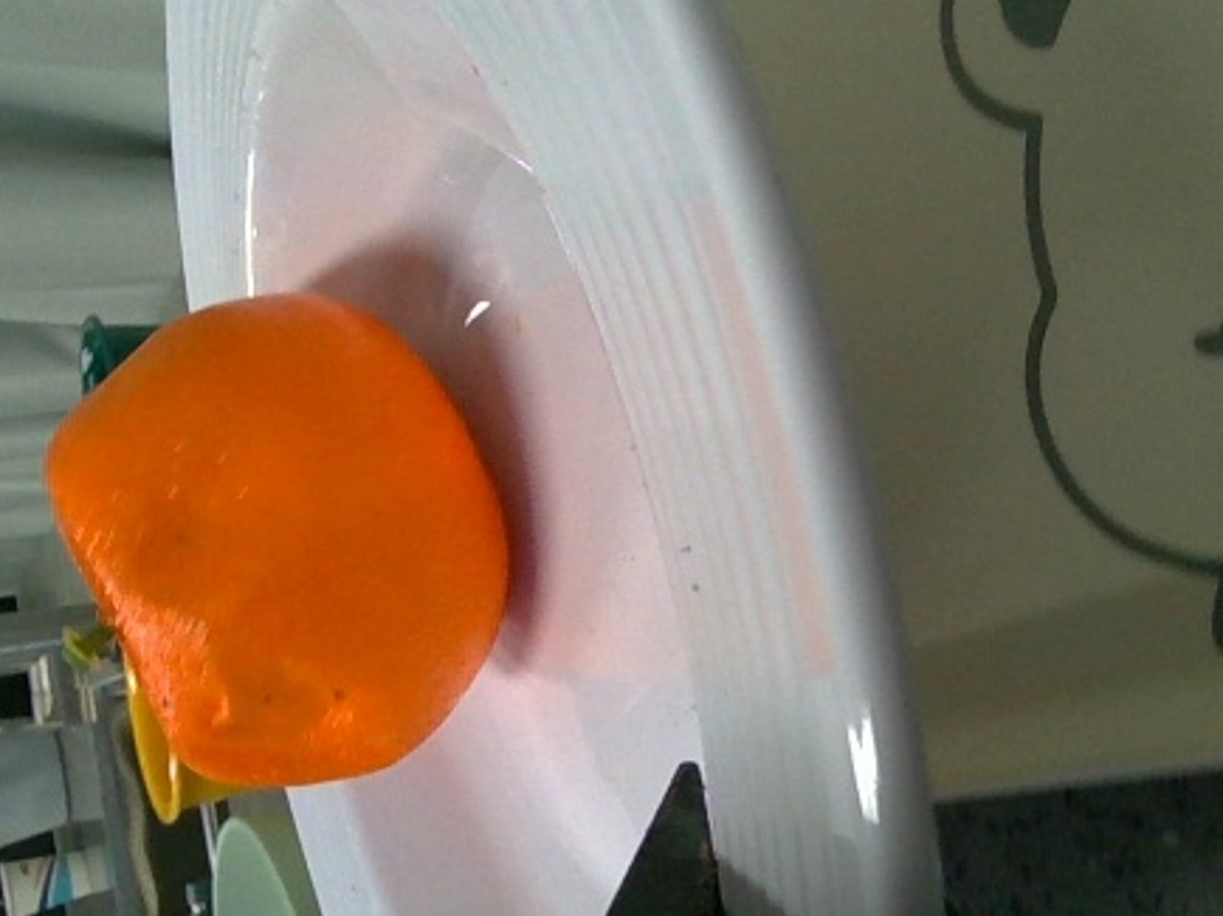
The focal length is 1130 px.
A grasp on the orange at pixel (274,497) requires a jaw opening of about 0.052 m.
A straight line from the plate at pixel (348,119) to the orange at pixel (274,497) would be 0.058 m long.
